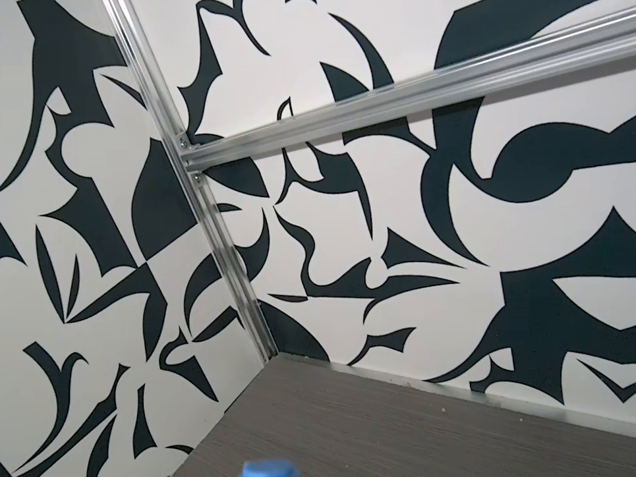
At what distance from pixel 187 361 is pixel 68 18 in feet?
1.829

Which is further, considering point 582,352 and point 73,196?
point 73,196

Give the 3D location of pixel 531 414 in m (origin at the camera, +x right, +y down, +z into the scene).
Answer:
(0.271, 0.216, 0.592)

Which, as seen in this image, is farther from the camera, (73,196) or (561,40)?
(73,196)

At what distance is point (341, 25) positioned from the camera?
53.6cm

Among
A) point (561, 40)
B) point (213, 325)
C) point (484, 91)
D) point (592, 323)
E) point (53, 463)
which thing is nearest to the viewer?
point (561, 40)

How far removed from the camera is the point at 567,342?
56.9 cm

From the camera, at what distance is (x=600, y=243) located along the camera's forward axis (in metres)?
0.501

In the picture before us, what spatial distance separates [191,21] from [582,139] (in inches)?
20.42

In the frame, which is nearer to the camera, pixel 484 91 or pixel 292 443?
pixel 484 91

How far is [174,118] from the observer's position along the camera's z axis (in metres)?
0.763

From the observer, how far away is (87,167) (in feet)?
2.173

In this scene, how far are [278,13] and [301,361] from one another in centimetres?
57.6

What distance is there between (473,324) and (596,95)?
0.301 meters

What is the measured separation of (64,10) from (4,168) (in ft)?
0.807

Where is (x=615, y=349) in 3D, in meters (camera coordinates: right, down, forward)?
(0.335, 0.122, 0.539)

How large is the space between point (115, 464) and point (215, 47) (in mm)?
634

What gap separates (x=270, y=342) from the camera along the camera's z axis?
0.914 m

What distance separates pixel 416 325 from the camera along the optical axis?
0.688m

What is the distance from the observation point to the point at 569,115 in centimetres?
46.5

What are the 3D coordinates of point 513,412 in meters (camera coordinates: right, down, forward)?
(0.252, 0.218, 0.599)

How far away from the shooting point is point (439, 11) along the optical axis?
478 millimetres

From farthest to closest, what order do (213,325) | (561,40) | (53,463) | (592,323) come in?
(213,325) → (53,463) → (592,323) → (561,40)
